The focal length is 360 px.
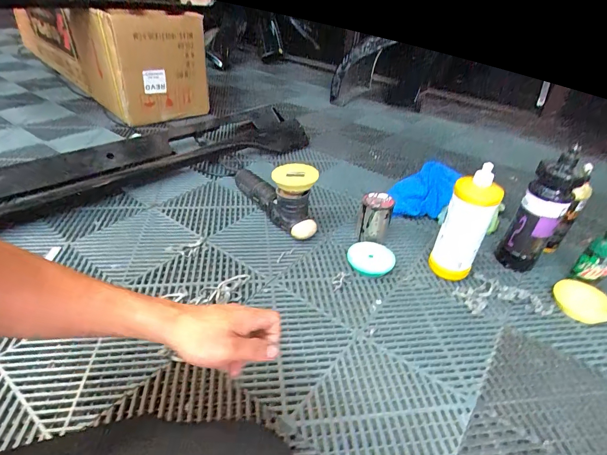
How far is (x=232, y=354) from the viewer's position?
36.0 centimetres

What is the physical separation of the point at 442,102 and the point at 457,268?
72.76 inches

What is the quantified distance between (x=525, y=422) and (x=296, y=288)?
1.363 ft

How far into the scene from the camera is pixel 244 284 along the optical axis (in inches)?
27.24

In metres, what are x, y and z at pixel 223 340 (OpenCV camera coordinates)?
(-0.080, 0.112, 0.353)

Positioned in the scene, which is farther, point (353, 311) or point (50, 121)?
point (50, 121)

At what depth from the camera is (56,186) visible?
905mm

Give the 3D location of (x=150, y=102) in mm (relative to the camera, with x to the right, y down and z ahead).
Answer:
(-562, -459, 1305)

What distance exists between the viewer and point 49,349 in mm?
550

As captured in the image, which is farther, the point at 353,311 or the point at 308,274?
the point at 308,274

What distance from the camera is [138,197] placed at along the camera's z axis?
94.1cm

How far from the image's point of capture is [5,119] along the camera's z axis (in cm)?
131.1

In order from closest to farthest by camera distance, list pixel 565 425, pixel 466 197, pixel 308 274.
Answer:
1. pixel 565 425
2. pixel 466 197
3. pixel 308 274

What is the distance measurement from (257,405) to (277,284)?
0.799 ft

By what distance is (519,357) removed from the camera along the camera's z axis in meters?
0.603

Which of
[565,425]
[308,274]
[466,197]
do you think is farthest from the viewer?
[308,274]

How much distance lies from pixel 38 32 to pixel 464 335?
2.343 meters

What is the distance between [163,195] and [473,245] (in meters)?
0.775

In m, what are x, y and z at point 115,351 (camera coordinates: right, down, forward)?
(-0.291, 0.193, 0.551)

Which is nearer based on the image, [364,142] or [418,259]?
[418,259]

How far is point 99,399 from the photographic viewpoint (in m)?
0.490

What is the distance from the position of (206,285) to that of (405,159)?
37.04 inches

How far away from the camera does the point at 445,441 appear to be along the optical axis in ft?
1.573
